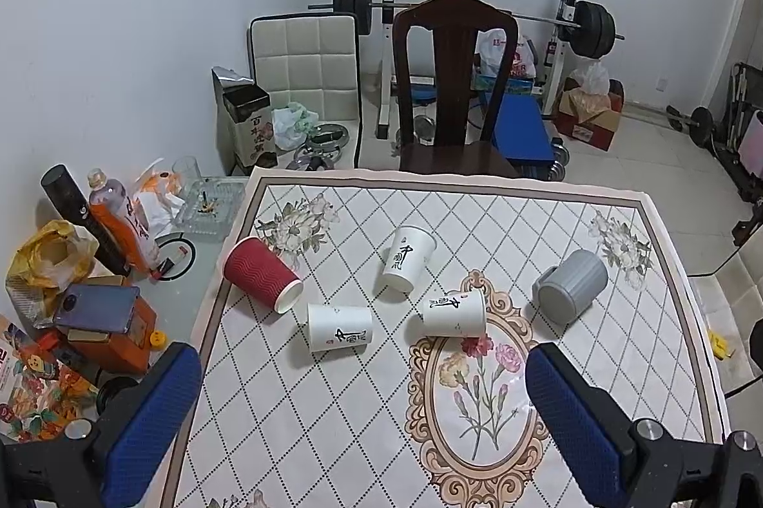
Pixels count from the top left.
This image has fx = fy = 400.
Direction check: does moving the bottle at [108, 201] to the red ribbed cup at [252, 268] mean going left or right in the image? right
Is the red ribbed cup at [252, 268] more than 5.9 in in width? Answer yes or no. No.
Hey, in this wrist-cam shot, is the bottle down or up from the white paper cup at [330, 328]? up
in this photo, which way does the bottle have to slide to end up at the white paper cup at [330, 328]: right or left? right
The white paper cup at [330, 328] narrower than 2.9 in? Answer yes or no. Yes.
